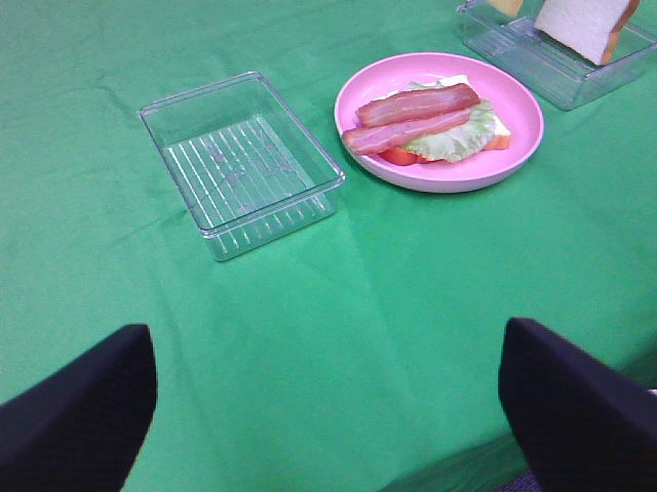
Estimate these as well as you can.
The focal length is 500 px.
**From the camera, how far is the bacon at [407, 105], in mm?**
approximately 522 mm

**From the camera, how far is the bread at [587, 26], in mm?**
approximately 610 mm

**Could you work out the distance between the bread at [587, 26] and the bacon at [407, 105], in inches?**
approximately 10.6 in

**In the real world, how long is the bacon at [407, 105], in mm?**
approximately 127 mm

